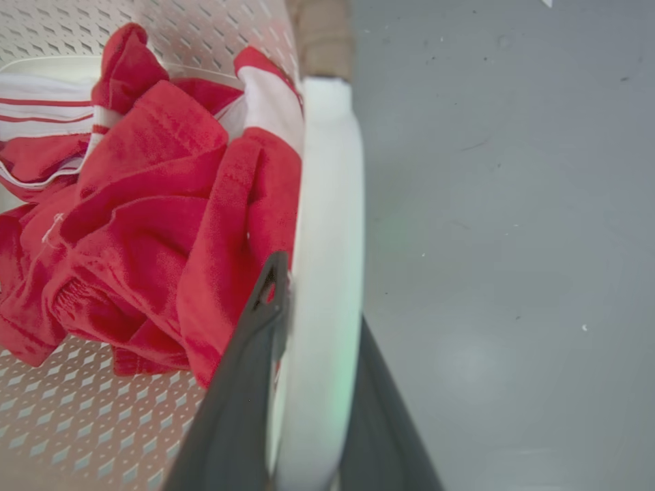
* **point [398, 41] camera range:** 0.218 m
* **point [541, 173] camera range:** 0.227 m
* **Distance (point [398, 41], point [63, 168]):** 0.227 m
* **depth at point [637, 257]:** 0.236 m
* **point [413, 22] camera distance:** 0.215 m
* **depth order point [63, 168] vs point [409, 364] - farther:** point [409, 364]
